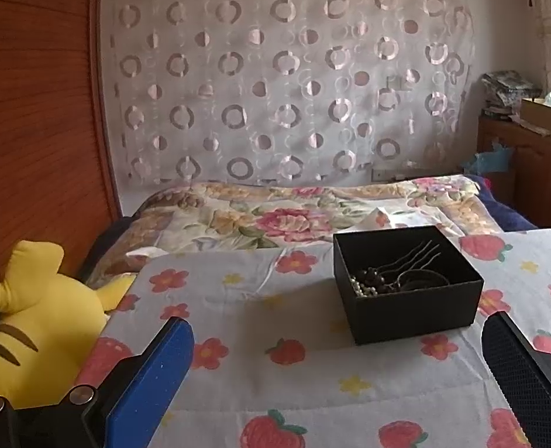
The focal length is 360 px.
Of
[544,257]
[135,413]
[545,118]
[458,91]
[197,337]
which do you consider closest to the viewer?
[135,413]

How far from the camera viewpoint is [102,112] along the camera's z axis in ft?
3.91

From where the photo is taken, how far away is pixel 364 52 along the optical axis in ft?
6.32

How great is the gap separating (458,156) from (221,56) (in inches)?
65.05

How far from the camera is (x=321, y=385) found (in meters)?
0.28

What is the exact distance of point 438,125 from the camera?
2.06m

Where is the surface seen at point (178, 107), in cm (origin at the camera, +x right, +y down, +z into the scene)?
(-61.4, -69.7, 207.0)

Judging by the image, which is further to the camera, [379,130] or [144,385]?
[379,130]

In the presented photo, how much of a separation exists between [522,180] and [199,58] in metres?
2.00

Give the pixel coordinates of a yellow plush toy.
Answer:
[30, 334]

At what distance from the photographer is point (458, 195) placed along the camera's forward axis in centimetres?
128.5

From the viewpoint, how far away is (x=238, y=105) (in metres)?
2.07

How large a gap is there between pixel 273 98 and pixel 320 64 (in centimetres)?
34.6

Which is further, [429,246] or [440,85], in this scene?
[440,85]

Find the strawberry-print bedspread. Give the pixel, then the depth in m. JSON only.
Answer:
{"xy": [316, 410], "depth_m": 0.257}

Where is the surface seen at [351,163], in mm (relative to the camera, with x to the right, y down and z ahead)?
(471, -383, 2206)

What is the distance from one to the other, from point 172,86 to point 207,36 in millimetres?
361

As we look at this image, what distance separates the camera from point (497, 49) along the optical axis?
1858mm

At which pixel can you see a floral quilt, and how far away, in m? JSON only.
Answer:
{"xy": [310, 216], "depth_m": 1.280}

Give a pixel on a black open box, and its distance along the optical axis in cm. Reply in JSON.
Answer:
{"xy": [407, 293], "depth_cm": 29.4}

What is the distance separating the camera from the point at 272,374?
0.30 metres
